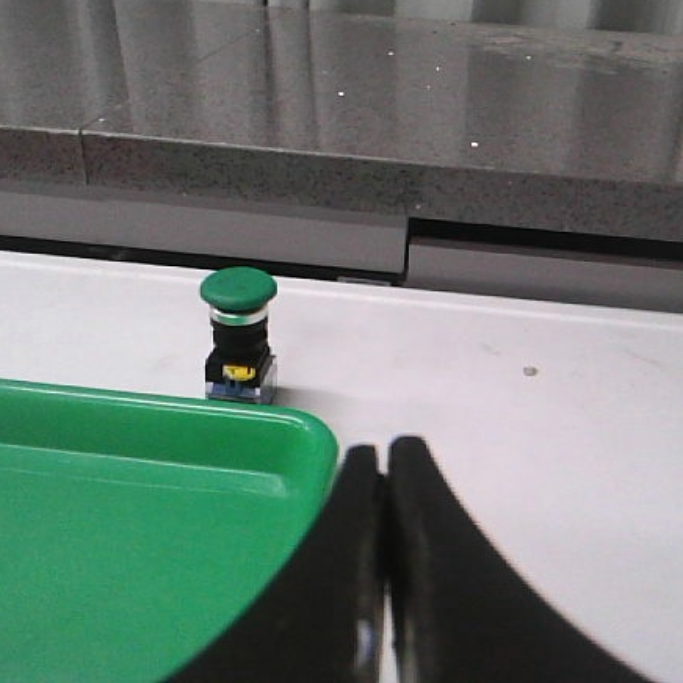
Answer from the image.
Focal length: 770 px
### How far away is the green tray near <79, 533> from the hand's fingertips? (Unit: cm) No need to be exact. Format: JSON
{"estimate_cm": 27}

